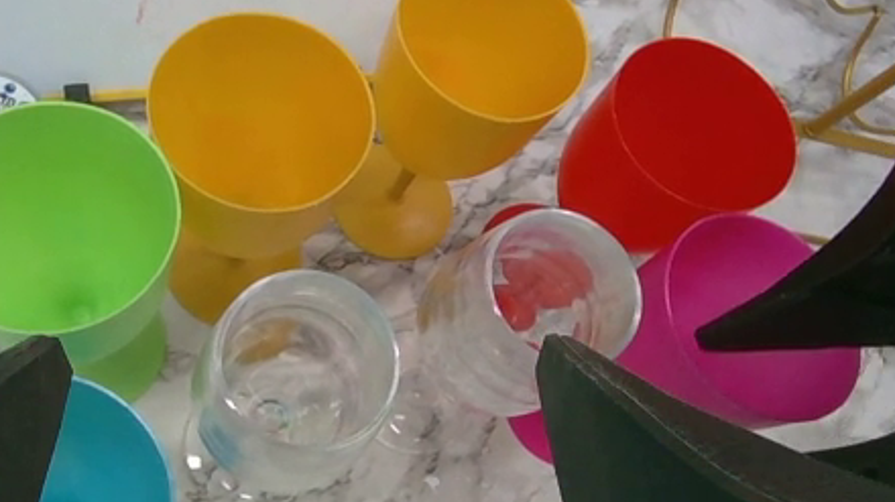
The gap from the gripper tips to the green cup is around 20.5 cm.
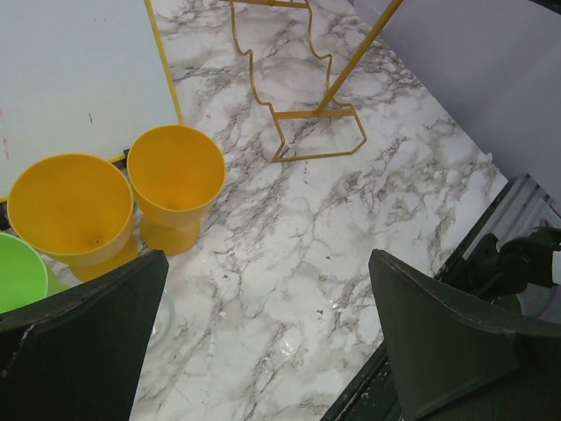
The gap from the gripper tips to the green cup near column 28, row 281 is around 26.4 cm.
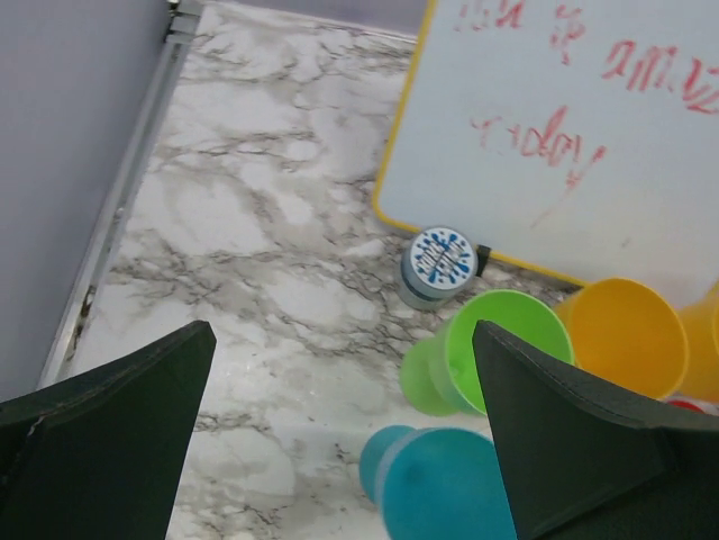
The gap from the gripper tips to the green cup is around 15.9 cm.
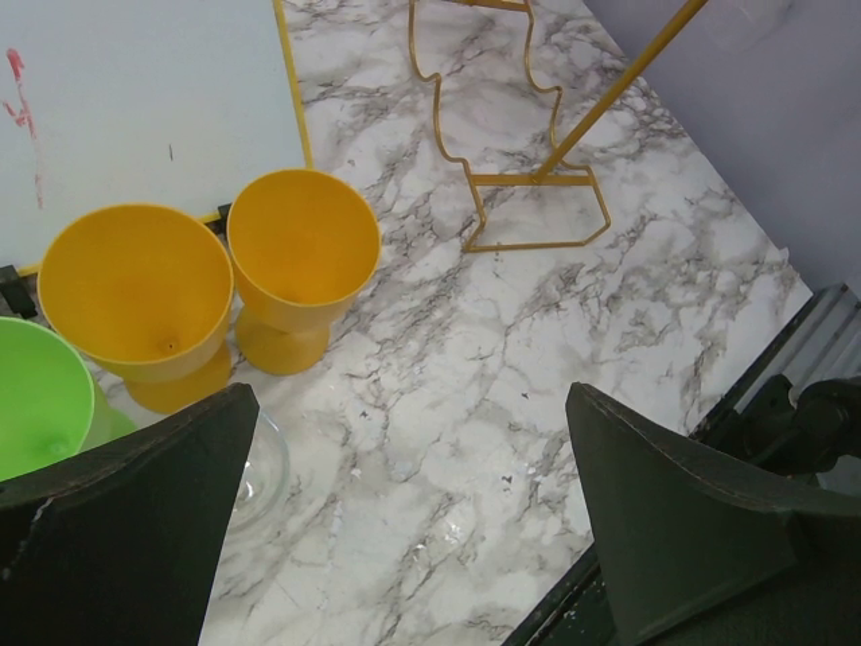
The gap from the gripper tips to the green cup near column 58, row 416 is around 25.9 cm.
